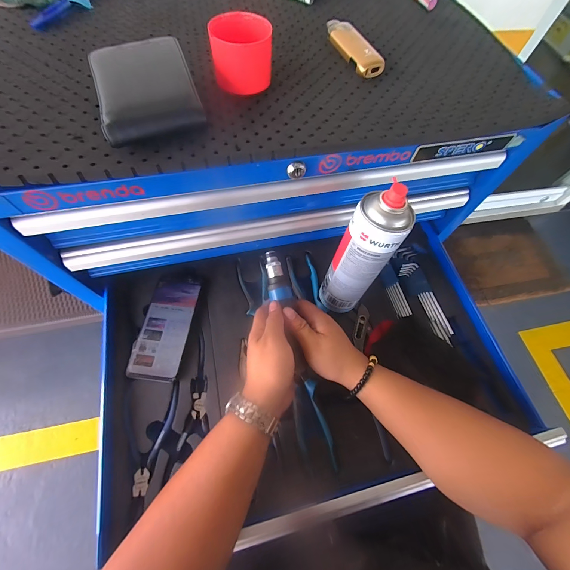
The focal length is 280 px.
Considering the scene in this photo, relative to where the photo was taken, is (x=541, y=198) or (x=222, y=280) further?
(x=541, y=198)

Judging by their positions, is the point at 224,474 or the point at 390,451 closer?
the point at 224,474

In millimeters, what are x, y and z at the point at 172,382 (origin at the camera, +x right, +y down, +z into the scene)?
(-163, 142, 399)

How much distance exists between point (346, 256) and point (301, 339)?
11.8 cm

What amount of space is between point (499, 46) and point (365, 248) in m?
0.360

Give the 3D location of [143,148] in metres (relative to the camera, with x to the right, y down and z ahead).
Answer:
(-0.136, -0.131, 0.265)

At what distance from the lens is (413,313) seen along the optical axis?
0.467 meters

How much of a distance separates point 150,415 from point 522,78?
665mm

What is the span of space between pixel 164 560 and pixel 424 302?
47.6cm

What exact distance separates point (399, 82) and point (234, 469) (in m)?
0.481

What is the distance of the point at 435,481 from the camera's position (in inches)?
12.68

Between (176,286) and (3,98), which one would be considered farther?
(176,286)

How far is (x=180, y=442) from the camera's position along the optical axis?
0.377 m

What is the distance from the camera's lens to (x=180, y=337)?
42.1 cm

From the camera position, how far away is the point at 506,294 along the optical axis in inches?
51.48

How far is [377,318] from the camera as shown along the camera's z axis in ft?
1.495

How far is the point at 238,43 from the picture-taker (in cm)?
28.6

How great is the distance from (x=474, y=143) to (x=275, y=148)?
0.797ft

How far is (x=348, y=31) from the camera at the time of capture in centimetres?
34.8

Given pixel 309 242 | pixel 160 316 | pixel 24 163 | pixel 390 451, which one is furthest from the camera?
pixel 309 242

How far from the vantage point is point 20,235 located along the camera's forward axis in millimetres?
294

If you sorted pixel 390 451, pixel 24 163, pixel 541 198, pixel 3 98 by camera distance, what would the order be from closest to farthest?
pixel 24 163 → pixel 3 98 → pixel 390 451 → pixel 541 198

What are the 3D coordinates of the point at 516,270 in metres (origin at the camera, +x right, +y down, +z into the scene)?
(1.118, -0.070, 1.330)
